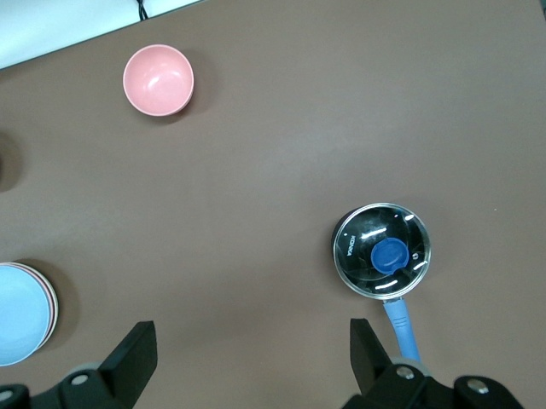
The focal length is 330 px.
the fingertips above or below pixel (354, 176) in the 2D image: below
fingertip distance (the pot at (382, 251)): 422 millimeters
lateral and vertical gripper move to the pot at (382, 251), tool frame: right by 191 millimeters, then down by 60 millimeters
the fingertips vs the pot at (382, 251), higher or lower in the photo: lower
